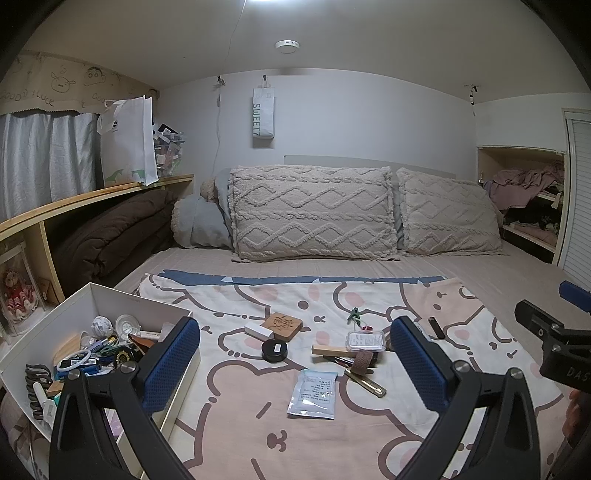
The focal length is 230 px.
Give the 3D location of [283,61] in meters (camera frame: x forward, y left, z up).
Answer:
(0.917, 0.051, 1.061)

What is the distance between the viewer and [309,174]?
2.835 feet

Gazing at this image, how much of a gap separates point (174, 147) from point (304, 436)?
114.4 centimetres

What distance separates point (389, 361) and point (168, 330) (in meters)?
0.384

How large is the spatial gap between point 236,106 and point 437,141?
4.196ft

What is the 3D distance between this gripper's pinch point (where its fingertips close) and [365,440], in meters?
0.250

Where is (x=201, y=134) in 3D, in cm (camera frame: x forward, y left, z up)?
(115.4, 54.7, 71.3)

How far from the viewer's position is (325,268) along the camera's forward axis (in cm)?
79.2

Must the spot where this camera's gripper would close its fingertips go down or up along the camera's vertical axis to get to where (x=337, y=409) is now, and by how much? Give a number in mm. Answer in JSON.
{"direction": "down", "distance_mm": 196}

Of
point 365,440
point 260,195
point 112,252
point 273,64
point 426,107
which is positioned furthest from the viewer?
point 426,107

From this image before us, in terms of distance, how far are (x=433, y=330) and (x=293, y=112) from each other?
122.7 centimetres

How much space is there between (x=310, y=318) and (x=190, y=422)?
1.109ft

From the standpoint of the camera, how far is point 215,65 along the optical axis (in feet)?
2.903

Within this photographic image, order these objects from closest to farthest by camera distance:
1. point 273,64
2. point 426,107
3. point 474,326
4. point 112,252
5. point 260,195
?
point 474,326 < point 112,252 < point 260,195 < point 273,64 < point 426,107

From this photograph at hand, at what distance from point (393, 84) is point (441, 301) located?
1.296 meters

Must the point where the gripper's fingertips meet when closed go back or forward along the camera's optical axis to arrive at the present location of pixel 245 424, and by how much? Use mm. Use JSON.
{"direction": "forward", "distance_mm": 119}

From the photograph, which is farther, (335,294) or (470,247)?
(470,247)

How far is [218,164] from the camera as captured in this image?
4.025 ft

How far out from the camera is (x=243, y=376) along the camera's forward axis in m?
0.343

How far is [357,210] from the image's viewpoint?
0.853 m

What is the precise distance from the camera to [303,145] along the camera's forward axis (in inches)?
46.36

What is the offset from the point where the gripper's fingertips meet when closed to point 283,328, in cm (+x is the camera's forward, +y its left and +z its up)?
(32.2, 1.8, -12.0)

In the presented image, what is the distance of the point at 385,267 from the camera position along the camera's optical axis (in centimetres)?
79.1

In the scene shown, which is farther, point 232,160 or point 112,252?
point 232,160

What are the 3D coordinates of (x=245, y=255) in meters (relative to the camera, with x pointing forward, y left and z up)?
(0.851, 0.178, -0.007)

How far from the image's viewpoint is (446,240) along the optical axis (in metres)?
0.852

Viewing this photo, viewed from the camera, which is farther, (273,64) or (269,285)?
(273,64)
